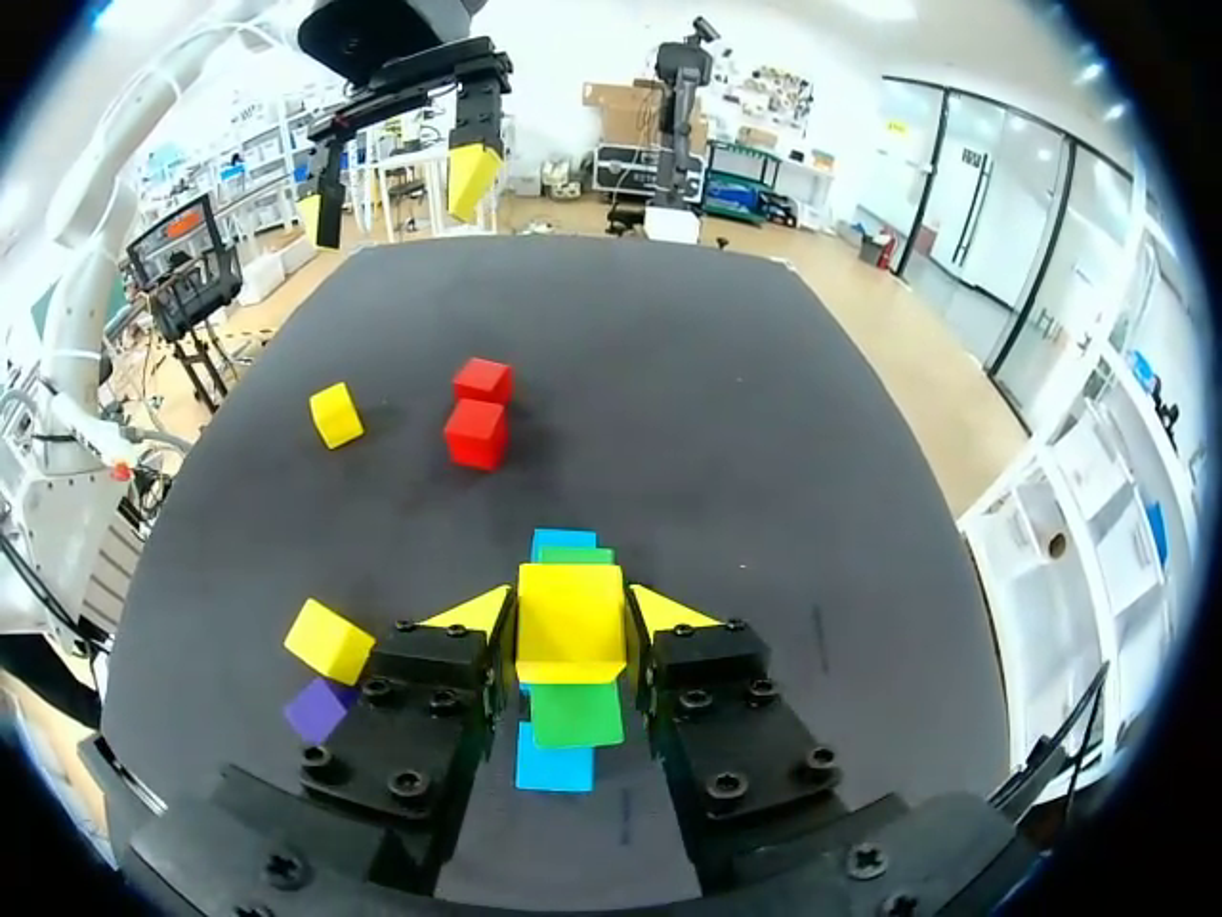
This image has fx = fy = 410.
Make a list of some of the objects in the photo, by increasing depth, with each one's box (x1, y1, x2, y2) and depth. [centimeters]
green block: [531, 682, 624, 749], 11.1 cm
purple cube: [284, 678, 359, 745], 11.8 cm
blue block: [516, 722, 594, 793], 11.8 cm
green block: [538, 546, 615, 565], 16.2 cm
blue block: [531, 529, 598, 564], 19.0 cm
red cube: [443, 399, 508, 472], 23.2 cm
red cube: [453, 357, 514, 405], 26.3 cm
cardboard box: [582, 80, 708, 153], 263.0 cm
cardboard box: [737, 126, 779, 151], 307.5 cm

